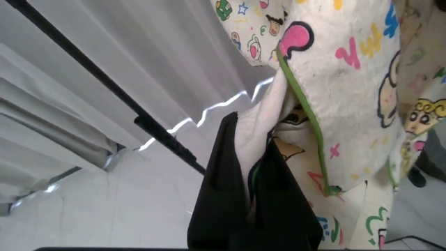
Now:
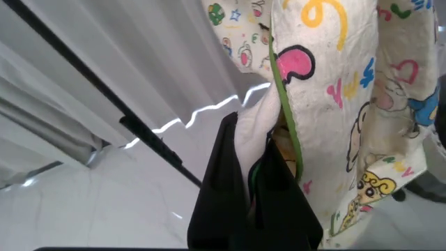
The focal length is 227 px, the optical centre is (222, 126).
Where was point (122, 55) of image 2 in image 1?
[131, 59]
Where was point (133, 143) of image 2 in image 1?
[147, 145]
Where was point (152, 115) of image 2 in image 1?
[163, 116]
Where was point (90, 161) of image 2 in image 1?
[106, 165]
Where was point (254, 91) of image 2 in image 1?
[263, 85]
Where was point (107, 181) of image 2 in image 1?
[124, 183]
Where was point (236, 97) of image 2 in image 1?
[245, 92]
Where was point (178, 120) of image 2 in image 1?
[189, 119]
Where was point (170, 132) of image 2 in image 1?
[182, 131]
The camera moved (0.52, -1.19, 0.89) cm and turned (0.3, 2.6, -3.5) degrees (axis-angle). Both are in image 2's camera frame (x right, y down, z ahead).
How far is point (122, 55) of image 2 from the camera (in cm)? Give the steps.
Same point in image 1: (131, 59)
Lens distortion: small
With the camera's turn undone = (131, 59) rotated by (-0.3, -2.6, 3.5) degrees = (123, 53)
Disparity in y = 53 - 55 = -2 px, too small to triangulate
Estimated depth: about 115.4 cm
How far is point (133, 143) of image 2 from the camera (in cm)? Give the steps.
Same point in image 1: (147, 145)
Lens distortion: small
With the camera's turn undone = (147, 145) rotated by (-0.3, -2.6, 3.5) degrees = (134, 142)
Disparity in x = 134 - 133 = 1 px, too small to triangulate
Estimated depth: about 161.9 cm
